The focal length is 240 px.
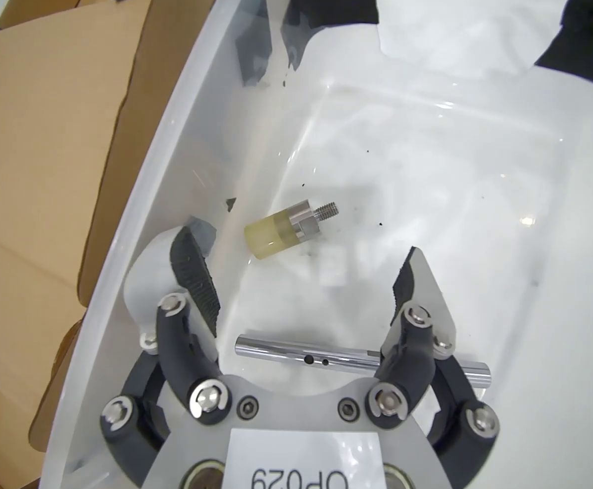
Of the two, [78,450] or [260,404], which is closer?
[260,404]

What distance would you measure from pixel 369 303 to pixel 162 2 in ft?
0.599

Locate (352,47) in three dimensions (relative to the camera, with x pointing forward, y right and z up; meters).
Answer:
(0.172, 0.042, 0.148)

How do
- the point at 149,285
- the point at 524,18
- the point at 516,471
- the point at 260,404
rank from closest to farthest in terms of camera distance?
the point at 260,404 → the point at 149,285 → the point at 516,471 → the point at 524,18

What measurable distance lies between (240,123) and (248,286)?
0.105 m

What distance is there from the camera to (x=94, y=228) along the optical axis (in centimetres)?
9.3

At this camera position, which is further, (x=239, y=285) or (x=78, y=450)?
(x=239, y=285)

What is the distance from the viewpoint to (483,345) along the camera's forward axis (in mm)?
139

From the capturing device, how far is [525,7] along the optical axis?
0.151 metres

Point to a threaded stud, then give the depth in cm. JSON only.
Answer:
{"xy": [284, 227], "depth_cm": 15.4}

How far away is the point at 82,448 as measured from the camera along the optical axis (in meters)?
0.099

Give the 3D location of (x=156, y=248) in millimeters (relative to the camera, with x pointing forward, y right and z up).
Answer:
(94, -56, -2)

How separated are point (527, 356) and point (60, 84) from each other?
370 mm

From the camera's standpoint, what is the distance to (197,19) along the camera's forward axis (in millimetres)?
103

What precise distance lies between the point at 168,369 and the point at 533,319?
0.191m

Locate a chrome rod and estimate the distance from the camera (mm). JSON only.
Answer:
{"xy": [308, 354], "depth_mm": 154}

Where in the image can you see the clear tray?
[185,98]

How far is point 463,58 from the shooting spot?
157mm

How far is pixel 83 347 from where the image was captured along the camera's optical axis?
0.093 m

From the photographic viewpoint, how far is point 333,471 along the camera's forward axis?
0.049 metres
